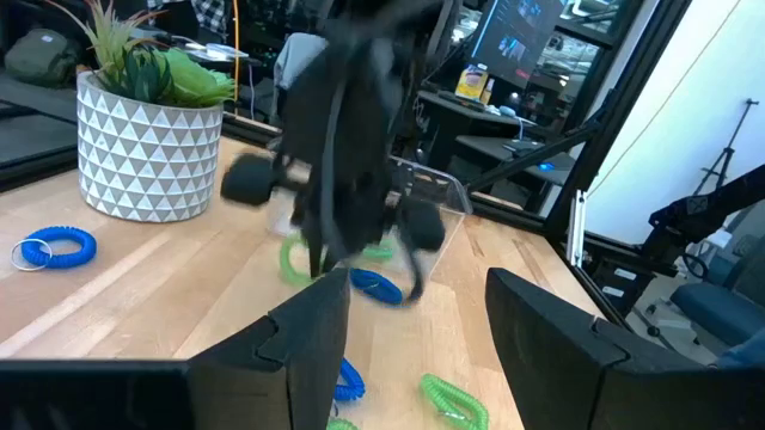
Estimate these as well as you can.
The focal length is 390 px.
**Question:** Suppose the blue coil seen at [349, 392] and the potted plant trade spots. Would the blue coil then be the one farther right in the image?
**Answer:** no

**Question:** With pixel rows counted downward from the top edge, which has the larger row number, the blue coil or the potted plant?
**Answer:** the blue coil

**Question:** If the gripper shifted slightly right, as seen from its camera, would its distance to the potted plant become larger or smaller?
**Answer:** larger

